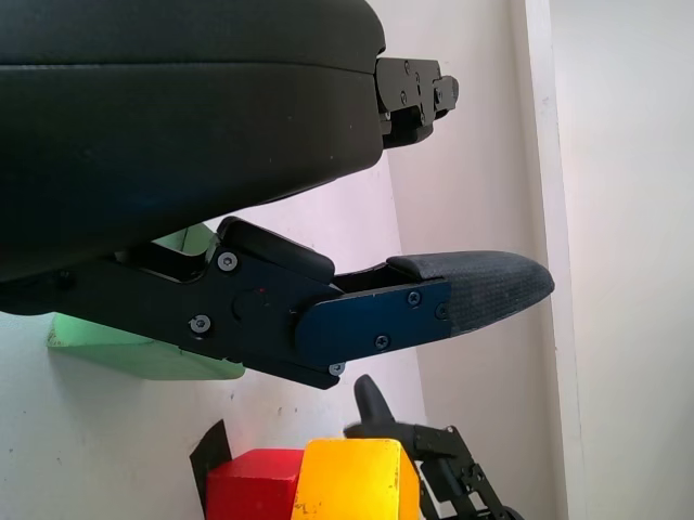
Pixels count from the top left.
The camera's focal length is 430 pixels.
- Does the spot at (129, 395) sit beyond the 40 centimetres mark from the camera?
- No
- What's the distance to the spot at (119, 397) from the camera position?
- It's about 16.1 centimetres away.
- How far does the spot at (226, 482) lie from the point of view of this shot?
- Approximately 20.0 centimetres.
- depth of the spot at (285, 472)
- Approximately 20.3 centimetres.
- distance the spot at (119, 397) and the spot at (285, 472)
- They're about 8.7 centimetres apart.
- What distance separates the spot at (226, 482) from the spot at (221, 478)?
- My estimate is 0.3 centimetres.
- depth of the spot at (221, 478)
- Looks like 20.1 centimetres.
